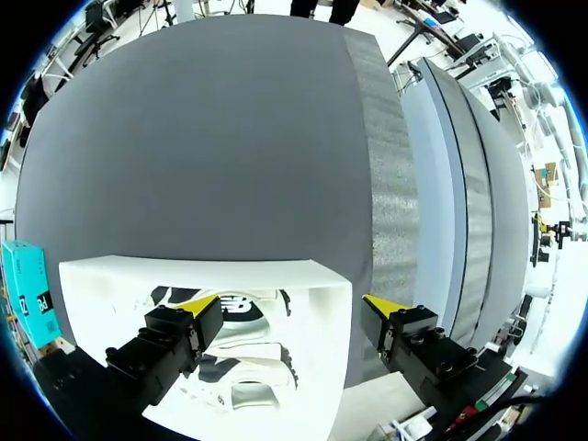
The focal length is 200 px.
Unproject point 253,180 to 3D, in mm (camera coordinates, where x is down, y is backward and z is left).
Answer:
(-69, -291, 61)

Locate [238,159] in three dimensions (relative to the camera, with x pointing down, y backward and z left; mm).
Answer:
(-105, -288, 86)

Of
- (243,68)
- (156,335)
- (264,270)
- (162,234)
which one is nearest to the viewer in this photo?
(156,335)

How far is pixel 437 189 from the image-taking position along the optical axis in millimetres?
515

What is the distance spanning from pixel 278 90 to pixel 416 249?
0.416m

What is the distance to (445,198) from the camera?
0.484 meters

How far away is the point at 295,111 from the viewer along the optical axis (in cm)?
30.5

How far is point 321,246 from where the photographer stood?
30.6 centimetres

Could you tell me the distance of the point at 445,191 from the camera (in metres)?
0.482

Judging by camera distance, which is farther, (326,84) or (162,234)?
(326,84)

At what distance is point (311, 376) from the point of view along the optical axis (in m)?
0.271

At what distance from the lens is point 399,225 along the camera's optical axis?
1.091ft

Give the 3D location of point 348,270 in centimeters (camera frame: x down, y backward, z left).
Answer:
(7.6, -31.3, -9.5)

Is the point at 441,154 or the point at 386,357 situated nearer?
the point at 386,357

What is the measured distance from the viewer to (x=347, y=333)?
0.163m

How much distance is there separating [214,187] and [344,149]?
22.9cm

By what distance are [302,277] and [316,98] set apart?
323 millimetres

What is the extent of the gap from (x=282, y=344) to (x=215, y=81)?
0.507 meters

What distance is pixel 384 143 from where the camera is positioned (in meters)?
0.333

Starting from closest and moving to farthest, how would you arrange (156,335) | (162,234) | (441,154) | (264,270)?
(156,335)
(264,270)
(162,234)
(441,154)

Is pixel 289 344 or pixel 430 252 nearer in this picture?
pixel 289 344

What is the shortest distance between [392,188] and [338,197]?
4.73 inches

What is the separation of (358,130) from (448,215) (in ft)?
1.403
